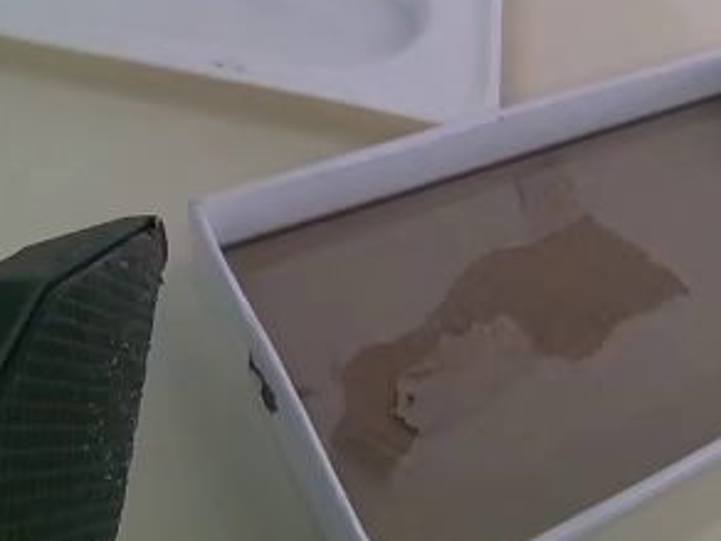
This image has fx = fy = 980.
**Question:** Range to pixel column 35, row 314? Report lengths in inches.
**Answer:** 2.9in.

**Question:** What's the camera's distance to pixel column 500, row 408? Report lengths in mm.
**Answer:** 207mm.

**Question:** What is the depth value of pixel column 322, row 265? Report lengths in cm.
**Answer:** 22.0cm.

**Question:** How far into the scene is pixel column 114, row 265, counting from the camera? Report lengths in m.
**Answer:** 0.090m.

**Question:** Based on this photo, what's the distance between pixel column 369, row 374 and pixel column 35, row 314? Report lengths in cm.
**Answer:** 13.7cm.

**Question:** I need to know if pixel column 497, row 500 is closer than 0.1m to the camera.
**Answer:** No.

